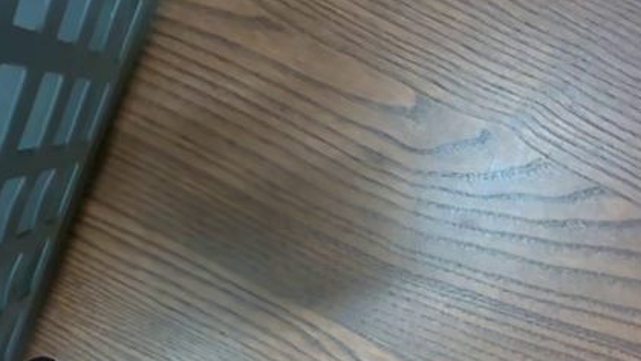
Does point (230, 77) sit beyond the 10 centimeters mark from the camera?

yes

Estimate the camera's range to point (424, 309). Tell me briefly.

25.4 centimeters.

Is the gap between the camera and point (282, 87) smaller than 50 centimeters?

yes

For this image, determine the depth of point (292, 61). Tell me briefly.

That's 24.8 centimeters.

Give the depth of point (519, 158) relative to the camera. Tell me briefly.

24.7 centimeters, roughly.

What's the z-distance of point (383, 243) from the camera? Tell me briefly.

25.2 centimeters or so.

